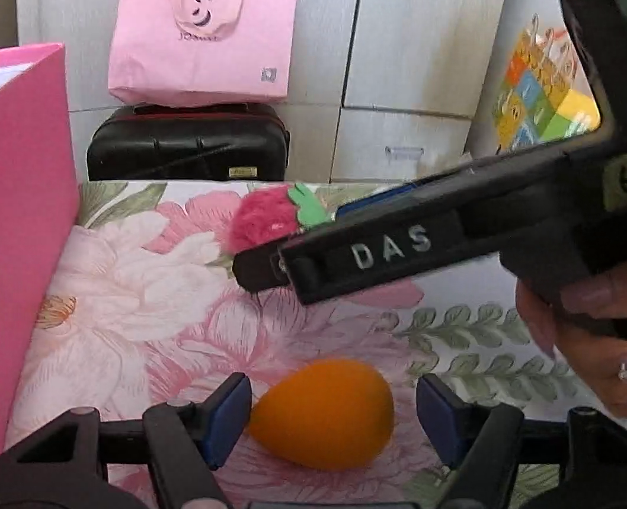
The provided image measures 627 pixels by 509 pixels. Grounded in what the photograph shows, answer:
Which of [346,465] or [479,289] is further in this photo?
[479,289]

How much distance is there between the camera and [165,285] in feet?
0.704

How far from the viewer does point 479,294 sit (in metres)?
0.241

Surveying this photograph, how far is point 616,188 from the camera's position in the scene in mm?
90

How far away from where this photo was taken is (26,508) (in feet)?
0.169

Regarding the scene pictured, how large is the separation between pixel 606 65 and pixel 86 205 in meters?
0.282

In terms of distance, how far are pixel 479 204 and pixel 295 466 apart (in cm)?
11.2

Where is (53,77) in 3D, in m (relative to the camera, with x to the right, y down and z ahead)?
(-0.135, -0.093, 0.187)

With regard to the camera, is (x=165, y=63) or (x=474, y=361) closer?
(x=474, y=361)

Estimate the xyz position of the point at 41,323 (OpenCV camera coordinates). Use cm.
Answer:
(-13.0, 3.1, 18.1)

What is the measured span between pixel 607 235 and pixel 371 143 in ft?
3.047

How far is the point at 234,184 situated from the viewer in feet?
0.988

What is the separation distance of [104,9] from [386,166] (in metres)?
0.728

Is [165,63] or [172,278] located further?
[165,63]

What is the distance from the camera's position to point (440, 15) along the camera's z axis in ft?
2.707

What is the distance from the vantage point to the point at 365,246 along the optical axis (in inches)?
4.26

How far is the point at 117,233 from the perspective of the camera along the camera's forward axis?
0.242 metres

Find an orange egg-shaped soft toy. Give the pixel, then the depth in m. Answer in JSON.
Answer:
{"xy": [323, 415], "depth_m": 0.123}

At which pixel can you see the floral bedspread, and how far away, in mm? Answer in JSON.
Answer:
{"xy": [137, 293], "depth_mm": 207}
